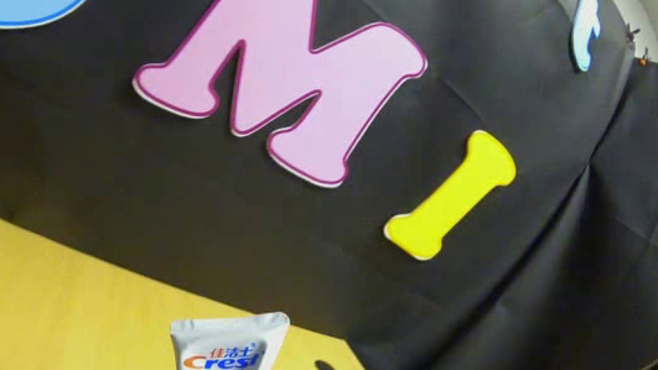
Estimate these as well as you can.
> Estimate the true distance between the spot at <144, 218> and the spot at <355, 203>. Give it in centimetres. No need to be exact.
35 centimetres or so.
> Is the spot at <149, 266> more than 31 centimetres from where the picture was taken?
Yes
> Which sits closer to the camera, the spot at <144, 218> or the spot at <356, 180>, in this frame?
The spot at <144, 218>, it seems.
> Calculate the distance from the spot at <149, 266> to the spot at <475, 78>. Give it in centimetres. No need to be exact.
roughly 69 centimetres
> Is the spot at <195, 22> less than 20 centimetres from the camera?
No
